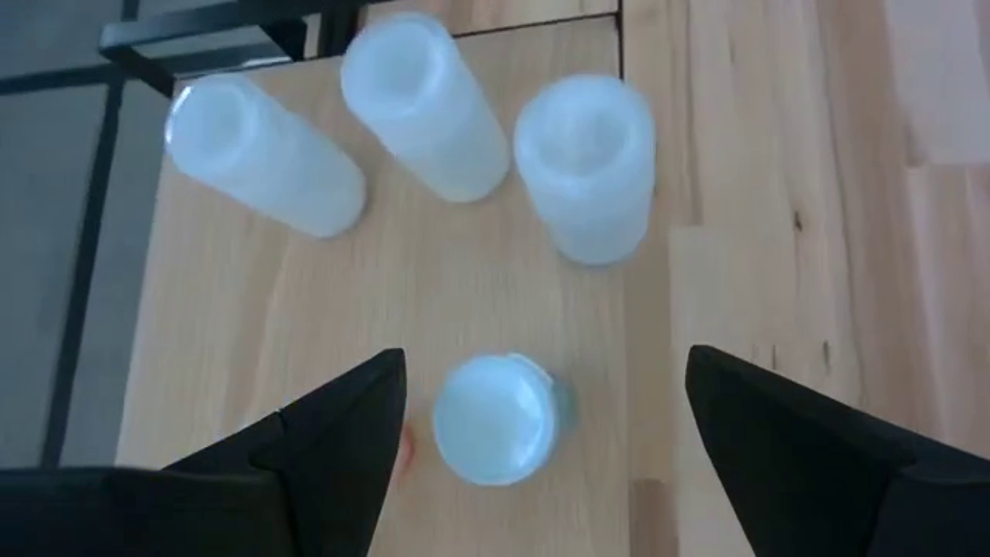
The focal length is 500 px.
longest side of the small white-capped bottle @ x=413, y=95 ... 6.5 cm
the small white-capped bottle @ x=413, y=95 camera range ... 12.6 cm
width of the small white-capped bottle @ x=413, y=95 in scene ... 3.1 cm
